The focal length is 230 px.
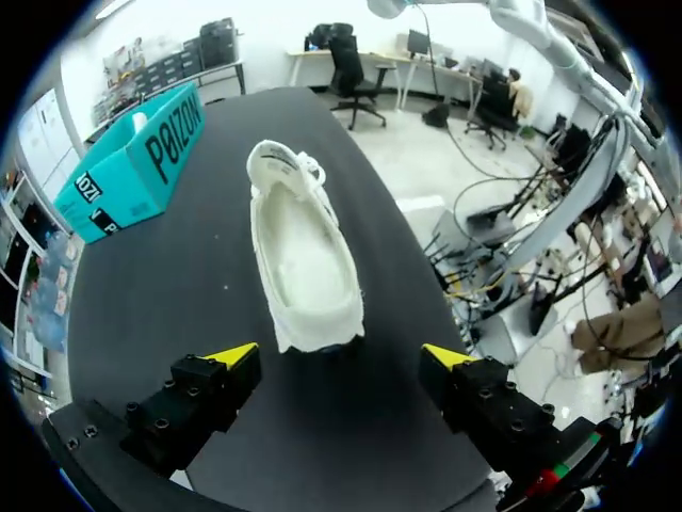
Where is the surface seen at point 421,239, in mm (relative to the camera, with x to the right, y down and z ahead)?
(469, -131, 1268)

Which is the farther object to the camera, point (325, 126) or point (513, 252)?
point (513, 252)

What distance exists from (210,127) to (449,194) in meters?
1.625

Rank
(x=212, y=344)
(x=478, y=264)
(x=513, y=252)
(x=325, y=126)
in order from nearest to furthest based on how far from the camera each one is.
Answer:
(x=212, y=344) < (x=325, y=126) < (x=513, y=252) < (x=478, y=264)

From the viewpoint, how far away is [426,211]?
1408mm

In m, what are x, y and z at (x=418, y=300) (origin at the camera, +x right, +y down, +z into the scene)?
(0.096, 0.048, 0.268)

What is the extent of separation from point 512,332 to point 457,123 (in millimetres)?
3026

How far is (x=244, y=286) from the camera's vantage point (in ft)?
0.854

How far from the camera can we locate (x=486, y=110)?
7.295ft

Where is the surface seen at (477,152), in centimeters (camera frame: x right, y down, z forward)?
(158.5, -127.9, 204.9)

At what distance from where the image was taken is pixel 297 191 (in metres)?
0.202

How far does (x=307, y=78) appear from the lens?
7.397 feet

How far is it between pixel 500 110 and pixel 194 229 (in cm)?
379.3

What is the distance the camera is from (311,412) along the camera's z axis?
0.641 ft

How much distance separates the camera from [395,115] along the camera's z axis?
2.247 meters

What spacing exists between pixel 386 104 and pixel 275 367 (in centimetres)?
322.9

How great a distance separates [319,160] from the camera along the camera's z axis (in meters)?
0.397

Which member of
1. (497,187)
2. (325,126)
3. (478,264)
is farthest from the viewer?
(497,187)

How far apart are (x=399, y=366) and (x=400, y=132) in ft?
7.744

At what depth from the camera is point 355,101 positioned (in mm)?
1826

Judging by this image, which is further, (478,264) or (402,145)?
(402,145)

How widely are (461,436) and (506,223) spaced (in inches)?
45.78
